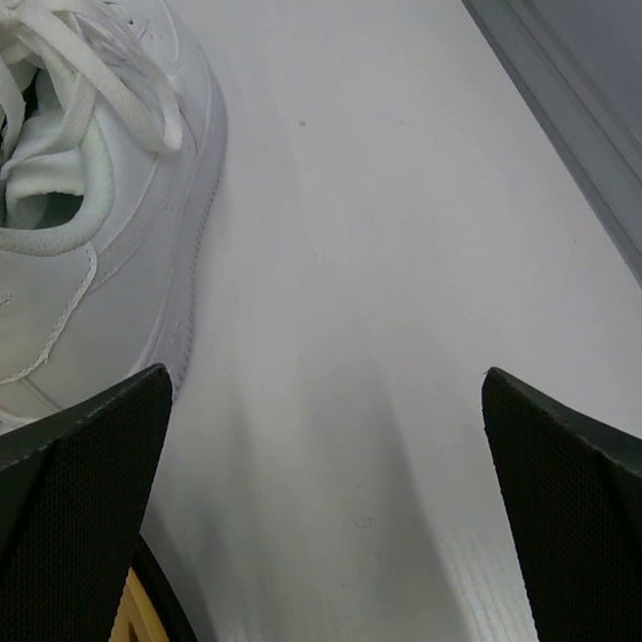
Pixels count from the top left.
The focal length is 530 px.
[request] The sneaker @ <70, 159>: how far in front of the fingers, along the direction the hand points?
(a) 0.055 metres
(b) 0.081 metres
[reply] (b) 0.081 metres
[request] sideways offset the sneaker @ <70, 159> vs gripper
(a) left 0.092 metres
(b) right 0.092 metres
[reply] (a) left 0.092 metres
